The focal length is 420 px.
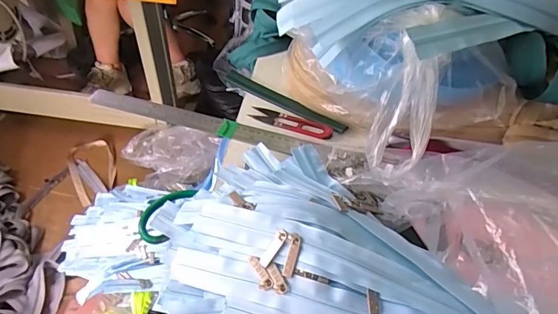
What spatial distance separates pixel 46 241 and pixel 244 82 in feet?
3.092

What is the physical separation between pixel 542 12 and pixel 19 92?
4.824 feet

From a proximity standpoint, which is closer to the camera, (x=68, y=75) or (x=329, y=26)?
(x=329, y=26)

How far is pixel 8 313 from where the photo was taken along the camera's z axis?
106.1 centimetres

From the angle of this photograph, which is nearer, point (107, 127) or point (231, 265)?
point (231, 265)

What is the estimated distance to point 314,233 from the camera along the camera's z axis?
1.275 ft

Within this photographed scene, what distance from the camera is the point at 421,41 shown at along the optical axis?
0.376 m

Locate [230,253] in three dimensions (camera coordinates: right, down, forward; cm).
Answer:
(-4.7, 9.5, 41.3)

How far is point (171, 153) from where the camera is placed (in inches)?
46.83

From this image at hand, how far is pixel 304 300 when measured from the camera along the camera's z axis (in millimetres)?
372

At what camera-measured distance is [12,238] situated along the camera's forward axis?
1.170 meters

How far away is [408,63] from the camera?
0.404m

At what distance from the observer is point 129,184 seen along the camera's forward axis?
3.694ft

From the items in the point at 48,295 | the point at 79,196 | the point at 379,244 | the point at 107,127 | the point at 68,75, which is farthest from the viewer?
the point at 68,75

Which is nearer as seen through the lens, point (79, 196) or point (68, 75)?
point (79, 196)

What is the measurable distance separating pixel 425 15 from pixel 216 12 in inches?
66.25

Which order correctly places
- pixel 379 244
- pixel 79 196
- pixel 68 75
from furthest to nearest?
pixel 68 75
pixel 79 196
pixel 379 244

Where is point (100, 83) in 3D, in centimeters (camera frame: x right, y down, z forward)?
(-62.1, -25.6, 145.9)

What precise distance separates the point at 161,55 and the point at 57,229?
61.0 centimetres

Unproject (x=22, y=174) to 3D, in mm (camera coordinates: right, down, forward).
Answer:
(-839, 57, 1369)

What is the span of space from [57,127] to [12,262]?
1.696ft

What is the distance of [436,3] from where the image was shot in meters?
0.417

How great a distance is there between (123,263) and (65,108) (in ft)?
2.382
